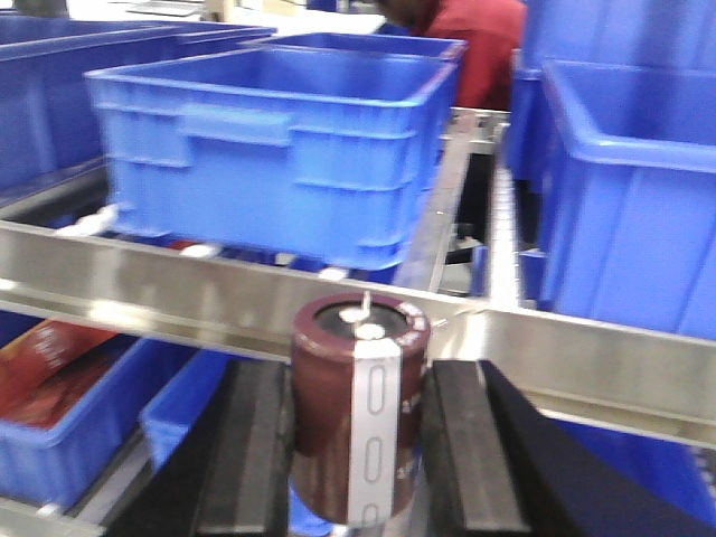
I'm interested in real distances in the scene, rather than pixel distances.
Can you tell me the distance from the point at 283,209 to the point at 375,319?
0.445 meters

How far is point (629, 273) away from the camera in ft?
1.461

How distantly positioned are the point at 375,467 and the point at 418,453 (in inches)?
0.40

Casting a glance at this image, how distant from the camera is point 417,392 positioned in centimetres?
10.9

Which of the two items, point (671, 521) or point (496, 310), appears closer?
point (671, 521)

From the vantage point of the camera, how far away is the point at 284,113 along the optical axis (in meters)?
0.489

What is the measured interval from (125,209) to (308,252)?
0.201 metres

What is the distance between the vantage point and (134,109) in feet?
1.743

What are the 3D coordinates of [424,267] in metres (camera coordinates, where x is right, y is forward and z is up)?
(0.067, 0.563, -0.018)

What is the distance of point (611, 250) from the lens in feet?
1.450

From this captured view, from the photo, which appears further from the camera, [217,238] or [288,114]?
[217,238]

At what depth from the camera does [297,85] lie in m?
0.893

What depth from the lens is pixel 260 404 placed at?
0.095m

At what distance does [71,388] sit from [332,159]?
80.2 centimetres

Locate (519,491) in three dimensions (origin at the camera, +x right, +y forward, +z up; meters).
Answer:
(0.023, 0.079, -0.034)

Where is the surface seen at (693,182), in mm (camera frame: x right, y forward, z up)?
(238, 399, 48)

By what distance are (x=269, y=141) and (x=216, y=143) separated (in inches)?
2.24

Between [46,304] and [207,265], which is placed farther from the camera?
[46,304]

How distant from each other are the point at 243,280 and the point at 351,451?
43.8cm

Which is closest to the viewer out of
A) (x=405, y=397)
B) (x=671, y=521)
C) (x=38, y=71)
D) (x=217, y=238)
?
(x=671, y=521)

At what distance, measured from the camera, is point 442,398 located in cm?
10.0

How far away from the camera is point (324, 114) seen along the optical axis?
48.0 cm

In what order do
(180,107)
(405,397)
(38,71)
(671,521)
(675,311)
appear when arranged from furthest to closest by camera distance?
(38,71)
(180,107)
(675,311)
(405,397)
(671,521)
